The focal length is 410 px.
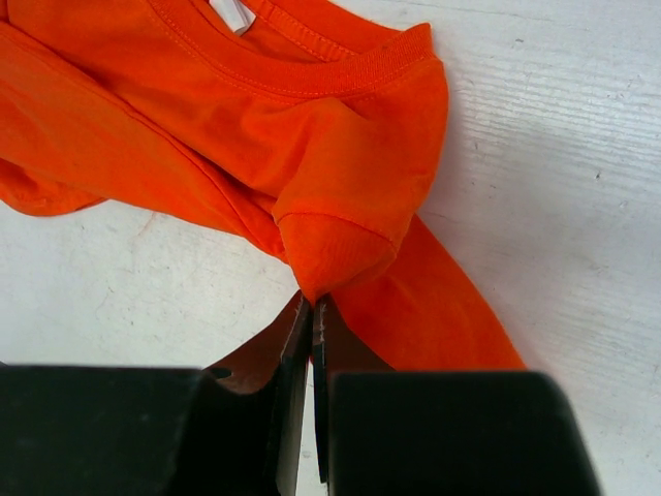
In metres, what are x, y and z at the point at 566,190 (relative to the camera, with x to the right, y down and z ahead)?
(0.107, -0.029, 0.183)

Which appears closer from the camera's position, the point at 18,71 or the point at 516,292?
the point at 516,292

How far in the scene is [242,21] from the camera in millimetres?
220

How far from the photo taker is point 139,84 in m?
0.252

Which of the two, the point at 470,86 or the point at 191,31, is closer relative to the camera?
the point at 470,86

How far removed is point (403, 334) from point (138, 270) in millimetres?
225

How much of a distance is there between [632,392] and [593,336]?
3.2 centimetres

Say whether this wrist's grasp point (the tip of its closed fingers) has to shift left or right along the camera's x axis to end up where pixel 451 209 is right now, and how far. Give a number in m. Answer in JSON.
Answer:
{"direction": "right", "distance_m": 0.068}

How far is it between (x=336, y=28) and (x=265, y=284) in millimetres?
156

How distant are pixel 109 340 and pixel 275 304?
18.7cm

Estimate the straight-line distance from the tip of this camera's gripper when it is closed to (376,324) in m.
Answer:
0.056

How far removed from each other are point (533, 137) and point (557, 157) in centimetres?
1.4

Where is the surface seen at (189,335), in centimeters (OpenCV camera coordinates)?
(-10.9, 6.2, 31.0)

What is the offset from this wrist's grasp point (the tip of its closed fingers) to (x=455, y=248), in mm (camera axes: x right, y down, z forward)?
(71, -19, 61)

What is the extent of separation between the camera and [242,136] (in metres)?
0.230

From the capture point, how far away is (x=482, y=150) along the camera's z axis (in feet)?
0.637

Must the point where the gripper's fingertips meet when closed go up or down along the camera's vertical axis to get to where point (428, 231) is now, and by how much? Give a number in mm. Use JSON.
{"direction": "up", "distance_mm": 28}

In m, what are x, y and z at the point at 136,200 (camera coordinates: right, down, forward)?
(-0.136, -0.037, 0.283)

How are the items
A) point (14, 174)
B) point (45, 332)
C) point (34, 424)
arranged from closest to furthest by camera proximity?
1. point (34, 424)
2. point (14, 174)
3. point (45, 332)

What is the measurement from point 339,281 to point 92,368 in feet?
0.363

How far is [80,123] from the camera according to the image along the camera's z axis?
27.4 cm

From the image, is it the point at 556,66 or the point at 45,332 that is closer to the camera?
the point at 556,66

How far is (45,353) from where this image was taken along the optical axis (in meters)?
0.409

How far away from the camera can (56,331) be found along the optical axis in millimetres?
391

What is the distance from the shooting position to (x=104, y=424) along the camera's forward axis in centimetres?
3.1

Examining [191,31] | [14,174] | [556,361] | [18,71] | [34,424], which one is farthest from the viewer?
[14,174]

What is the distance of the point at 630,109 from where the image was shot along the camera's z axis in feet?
0.547
